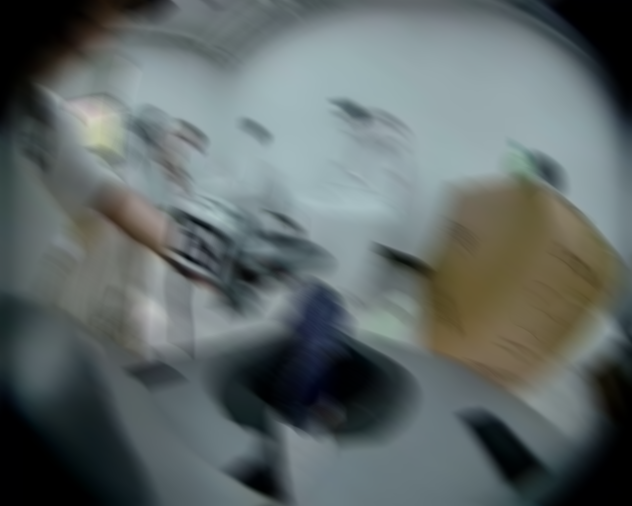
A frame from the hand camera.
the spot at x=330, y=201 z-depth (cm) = 69.9
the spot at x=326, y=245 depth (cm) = 48.0
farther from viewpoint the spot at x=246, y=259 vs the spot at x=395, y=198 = spot at x=395, y=198
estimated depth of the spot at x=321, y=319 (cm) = 9.7
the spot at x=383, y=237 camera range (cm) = 57.3
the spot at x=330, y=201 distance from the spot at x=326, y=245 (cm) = 32.0
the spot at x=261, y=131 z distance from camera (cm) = 132.8
